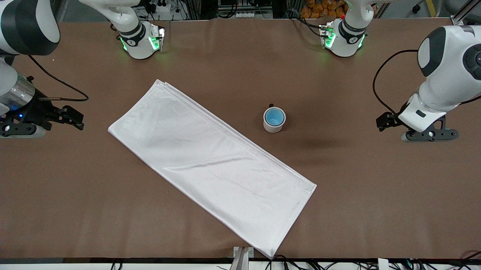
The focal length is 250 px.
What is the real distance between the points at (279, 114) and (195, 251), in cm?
64.9
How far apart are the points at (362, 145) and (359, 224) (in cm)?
33.6
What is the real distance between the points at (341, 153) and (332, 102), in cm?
25.2
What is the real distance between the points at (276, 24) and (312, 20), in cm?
19.8
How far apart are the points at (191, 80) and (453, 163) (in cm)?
123.4
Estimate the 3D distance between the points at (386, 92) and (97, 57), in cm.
145.6
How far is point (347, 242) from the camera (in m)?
0.96
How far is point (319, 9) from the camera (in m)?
2.11
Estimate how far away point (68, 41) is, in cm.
133.0
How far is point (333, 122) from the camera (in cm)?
113.5
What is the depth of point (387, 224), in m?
0.98
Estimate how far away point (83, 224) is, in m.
1.00
